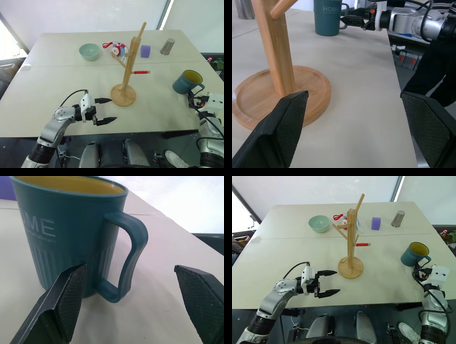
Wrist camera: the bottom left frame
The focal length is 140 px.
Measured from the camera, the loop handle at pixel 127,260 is 8.6 centimeters away.
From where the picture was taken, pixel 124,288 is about 10.2 centimeters away.
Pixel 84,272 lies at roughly 9.0 centimeters from the camera.
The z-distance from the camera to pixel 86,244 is 9.4 centimeters.
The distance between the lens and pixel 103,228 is 8.9 centimeters.
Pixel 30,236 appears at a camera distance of 9.7 centimeters.
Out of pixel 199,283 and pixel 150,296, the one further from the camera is pixel 150,296.
